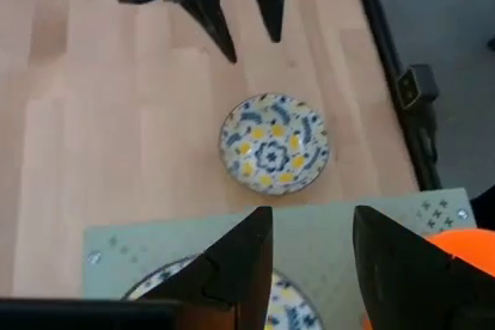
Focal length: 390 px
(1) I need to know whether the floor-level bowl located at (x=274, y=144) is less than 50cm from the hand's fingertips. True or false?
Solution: True.
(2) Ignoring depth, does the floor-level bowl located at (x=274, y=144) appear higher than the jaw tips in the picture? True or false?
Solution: True.
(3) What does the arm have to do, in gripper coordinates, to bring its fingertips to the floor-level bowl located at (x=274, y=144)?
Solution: 0.2cm left, 9.3cm down, 36.0cm forward.
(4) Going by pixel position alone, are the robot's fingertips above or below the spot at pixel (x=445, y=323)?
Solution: Above.
